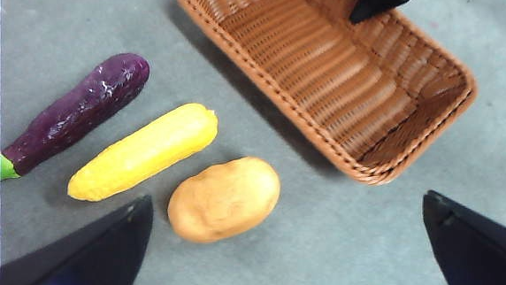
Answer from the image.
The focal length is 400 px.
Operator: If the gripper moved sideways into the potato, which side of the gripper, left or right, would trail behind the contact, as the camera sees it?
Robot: right
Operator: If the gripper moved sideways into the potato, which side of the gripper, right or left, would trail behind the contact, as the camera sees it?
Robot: right
